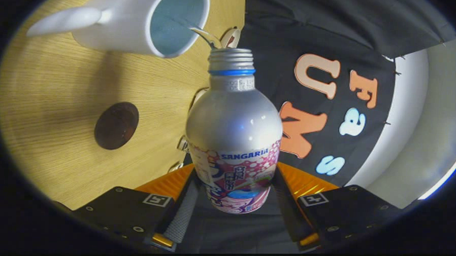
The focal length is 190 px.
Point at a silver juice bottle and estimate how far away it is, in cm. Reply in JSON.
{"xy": [233, 120], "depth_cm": 8.8}
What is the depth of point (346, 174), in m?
0.947
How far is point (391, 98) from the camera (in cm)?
103.7
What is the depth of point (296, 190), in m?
0.089
